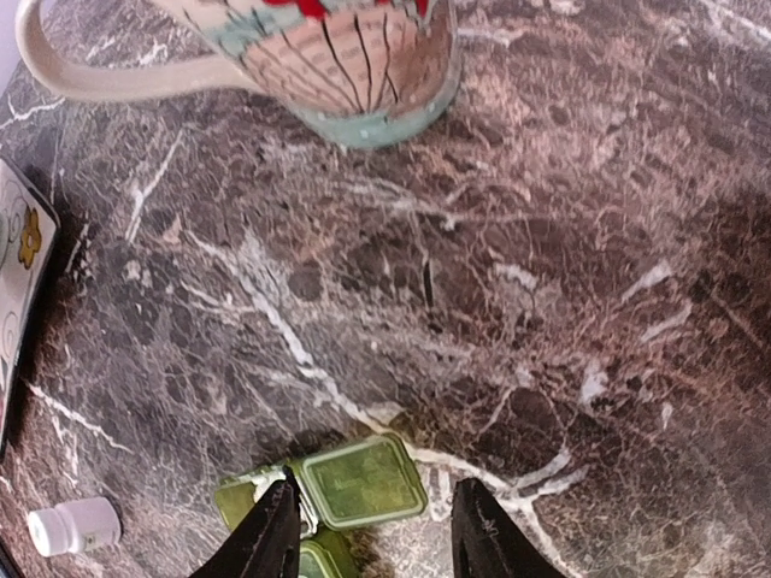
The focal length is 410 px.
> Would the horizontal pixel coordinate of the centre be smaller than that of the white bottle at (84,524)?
no
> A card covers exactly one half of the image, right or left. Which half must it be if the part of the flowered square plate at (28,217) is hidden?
left
